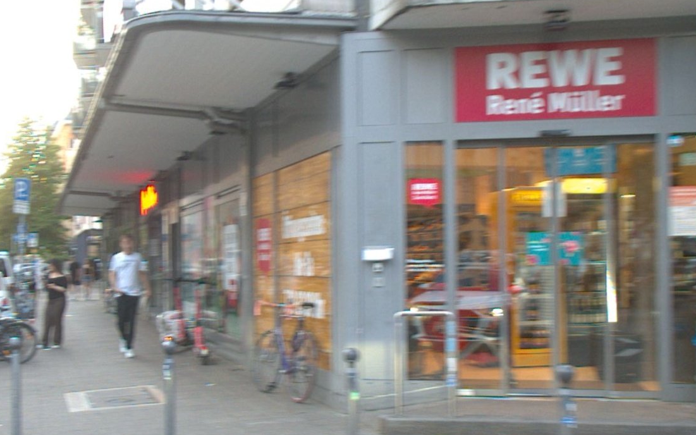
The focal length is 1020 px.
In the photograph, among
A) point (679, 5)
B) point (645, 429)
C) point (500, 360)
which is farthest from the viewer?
point (500, 360)

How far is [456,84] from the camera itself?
966 centimetres

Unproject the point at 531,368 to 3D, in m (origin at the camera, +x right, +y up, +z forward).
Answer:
(2.12, -1.67, 11.92)

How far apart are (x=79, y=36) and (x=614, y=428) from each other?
121ft

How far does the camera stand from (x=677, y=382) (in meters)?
9.34

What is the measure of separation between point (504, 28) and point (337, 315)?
3035 mm

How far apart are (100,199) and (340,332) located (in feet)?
82.4

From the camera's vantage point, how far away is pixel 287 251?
1206 centimetres

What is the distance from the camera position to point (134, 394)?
11223mm

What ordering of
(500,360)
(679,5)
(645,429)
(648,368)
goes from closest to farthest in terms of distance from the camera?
(645,429), (679,5), (500,360), (648,368)

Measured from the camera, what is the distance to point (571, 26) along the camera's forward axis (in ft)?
31.3

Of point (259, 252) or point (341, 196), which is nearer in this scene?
point (341, 196)

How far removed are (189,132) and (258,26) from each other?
7.29 m

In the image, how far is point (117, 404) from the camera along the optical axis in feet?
34.5

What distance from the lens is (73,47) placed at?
39409 millimetres

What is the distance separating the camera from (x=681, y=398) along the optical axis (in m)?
9.08

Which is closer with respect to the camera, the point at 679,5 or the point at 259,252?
the point at 679,5

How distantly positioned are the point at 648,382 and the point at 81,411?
5.62 meters

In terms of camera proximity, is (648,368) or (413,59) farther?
(648,368)

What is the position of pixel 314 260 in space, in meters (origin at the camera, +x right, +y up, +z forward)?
(-0.37, -0.45, 10.99)

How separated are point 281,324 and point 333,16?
3435mm

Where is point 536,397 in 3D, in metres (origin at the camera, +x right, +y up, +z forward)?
(1.68, -1.54, 9.25)

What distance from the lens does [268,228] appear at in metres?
12.9
